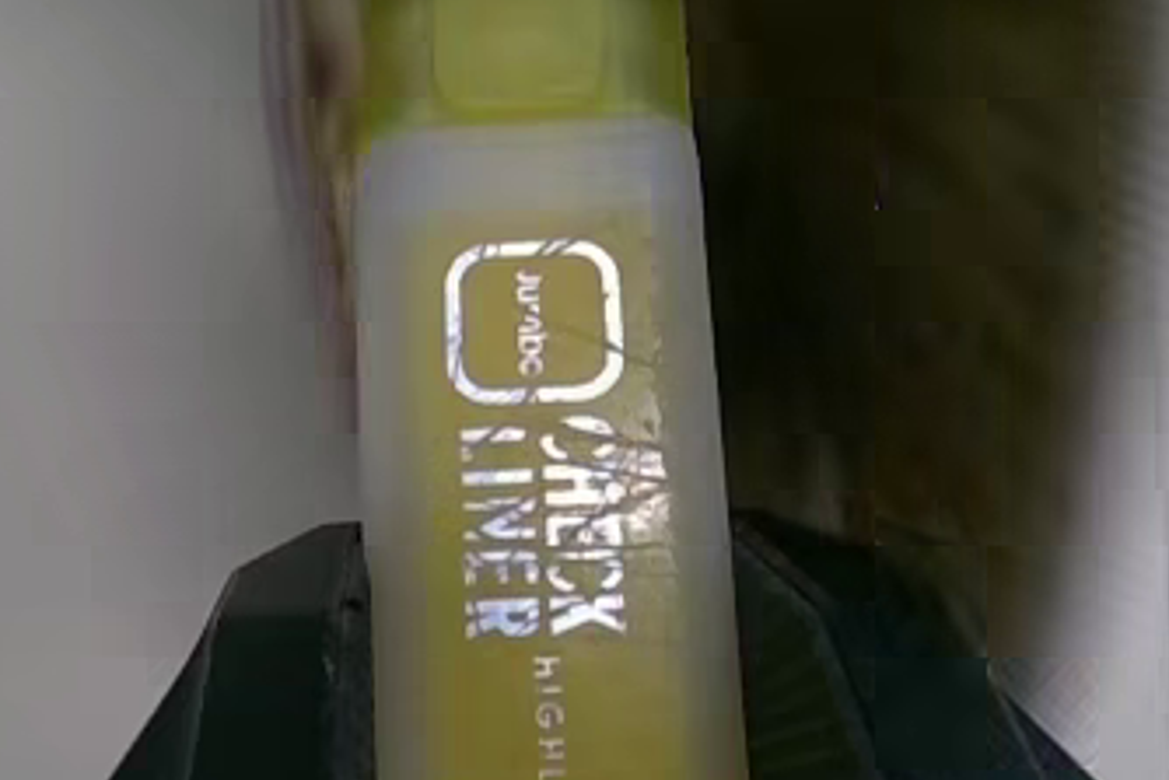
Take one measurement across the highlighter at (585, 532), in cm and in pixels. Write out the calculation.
Real span ~ 2.2 cm
Opposite edges: (364, 540), (725, 528)
Span in the image = sqrt((725 - 364)**2 + (540 - 528)**2) = 361 px
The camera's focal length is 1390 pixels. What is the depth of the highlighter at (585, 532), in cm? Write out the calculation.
Depth = focal length * real span / span in the image = 1390 * 2.2 / 361 = 8.5 cm
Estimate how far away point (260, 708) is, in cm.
7.3
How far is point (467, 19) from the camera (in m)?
0.09
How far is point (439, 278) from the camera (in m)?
0.09
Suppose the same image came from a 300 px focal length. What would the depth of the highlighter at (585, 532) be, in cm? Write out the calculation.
Depth = focal length * real span / span in the image = 300 * 2.2 / 361 = 1.8 cm
